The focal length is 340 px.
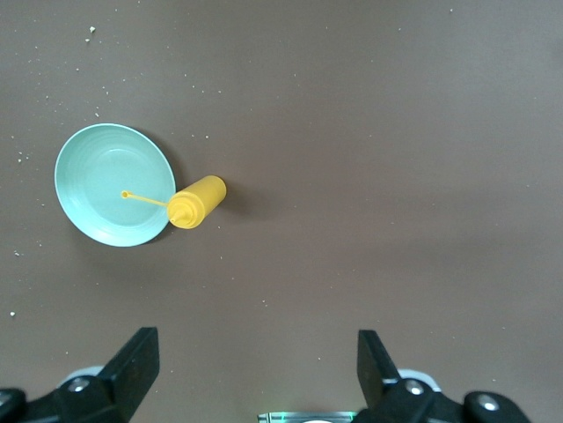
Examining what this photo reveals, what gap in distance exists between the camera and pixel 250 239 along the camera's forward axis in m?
0.573

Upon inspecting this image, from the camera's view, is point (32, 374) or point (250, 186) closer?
point (250, 186)

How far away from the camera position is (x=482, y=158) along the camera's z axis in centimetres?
51.6

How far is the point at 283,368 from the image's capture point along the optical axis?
0.632m

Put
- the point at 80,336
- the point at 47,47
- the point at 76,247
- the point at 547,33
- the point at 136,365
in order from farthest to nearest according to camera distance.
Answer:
the point at 80,336
the point at 76,247
the point at 47,47
the point at 547,33
the point at 136,365

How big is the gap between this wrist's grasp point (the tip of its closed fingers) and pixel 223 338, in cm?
50.1

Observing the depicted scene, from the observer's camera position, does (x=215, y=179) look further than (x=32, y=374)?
No

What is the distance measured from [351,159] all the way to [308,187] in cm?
7.9

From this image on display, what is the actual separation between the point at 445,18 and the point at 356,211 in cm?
30.0

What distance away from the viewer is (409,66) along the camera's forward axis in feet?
1.612

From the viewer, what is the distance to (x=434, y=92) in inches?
19.59

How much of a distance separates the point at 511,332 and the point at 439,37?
0.501 meters

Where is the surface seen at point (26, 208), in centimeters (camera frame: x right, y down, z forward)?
(-44.5, -0.8, 58.3)

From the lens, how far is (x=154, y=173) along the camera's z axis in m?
0.544

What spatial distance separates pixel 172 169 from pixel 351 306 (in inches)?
14.94

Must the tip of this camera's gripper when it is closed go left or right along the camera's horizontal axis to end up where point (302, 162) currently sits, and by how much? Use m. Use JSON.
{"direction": "right", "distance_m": 0.039}

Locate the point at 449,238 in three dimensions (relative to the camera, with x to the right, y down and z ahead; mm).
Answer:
(268, 41, 550)

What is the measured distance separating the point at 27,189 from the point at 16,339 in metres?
0.306

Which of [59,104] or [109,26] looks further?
[59,104]

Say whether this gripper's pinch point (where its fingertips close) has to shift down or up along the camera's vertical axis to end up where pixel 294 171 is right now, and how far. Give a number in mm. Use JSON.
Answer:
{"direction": "up", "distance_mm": 126}

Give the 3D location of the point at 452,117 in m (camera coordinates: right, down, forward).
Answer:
(0.252, -0.142, 0.505)

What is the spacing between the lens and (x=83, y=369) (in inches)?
25.98

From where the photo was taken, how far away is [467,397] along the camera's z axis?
0.327 feet

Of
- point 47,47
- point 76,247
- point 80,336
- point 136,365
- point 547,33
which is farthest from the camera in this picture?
point 80,336

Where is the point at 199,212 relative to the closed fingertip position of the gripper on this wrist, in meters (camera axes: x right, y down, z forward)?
(-0.093, -0.060, 0.255)

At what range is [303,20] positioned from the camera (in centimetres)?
48.5

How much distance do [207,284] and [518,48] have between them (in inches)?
23.63
